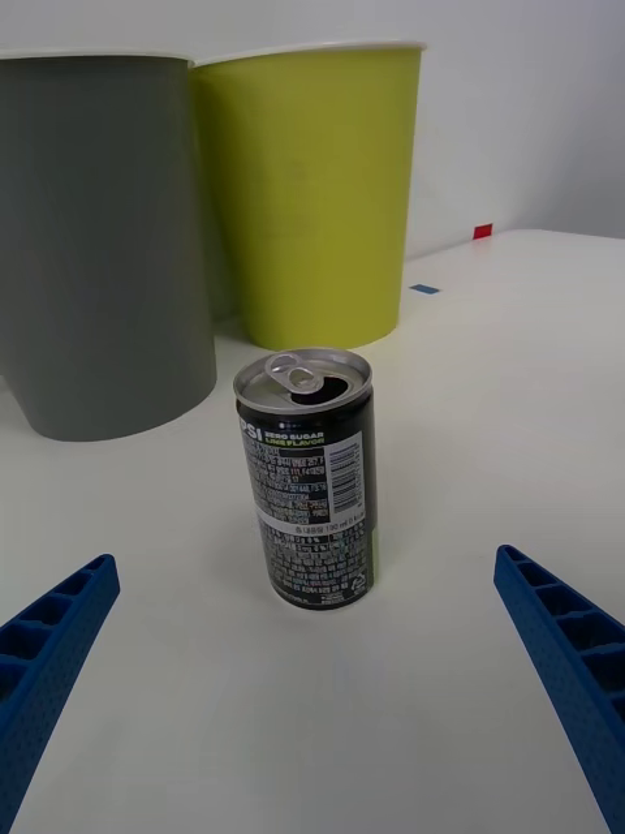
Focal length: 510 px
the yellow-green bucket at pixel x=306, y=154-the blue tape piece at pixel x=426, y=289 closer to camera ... yellow-green bucket
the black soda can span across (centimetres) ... 4.8
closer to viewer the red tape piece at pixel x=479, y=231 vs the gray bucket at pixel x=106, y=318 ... gray bucket
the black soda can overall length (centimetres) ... 11.1
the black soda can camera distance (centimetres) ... 17.2
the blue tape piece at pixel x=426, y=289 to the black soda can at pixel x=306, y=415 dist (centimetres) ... 47.4
